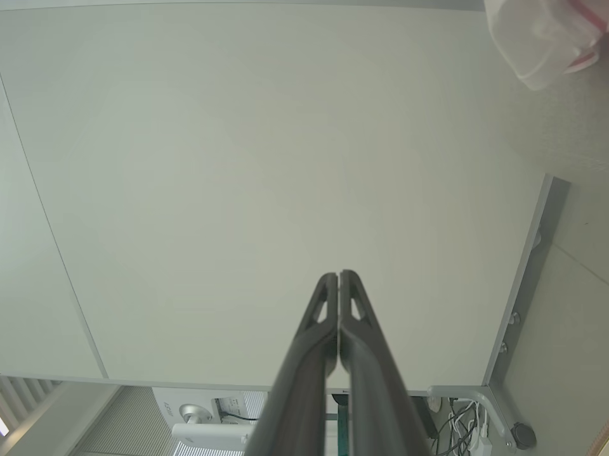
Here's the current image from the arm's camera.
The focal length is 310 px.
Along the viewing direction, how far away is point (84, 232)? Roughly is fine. 81 centimeters
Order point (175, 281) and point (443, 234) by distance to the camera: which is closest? point (443, 234)
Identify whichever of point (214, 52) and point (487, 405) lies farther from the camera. point (487, 405)
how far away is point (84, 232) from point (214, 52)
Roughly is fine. 54 centimeters
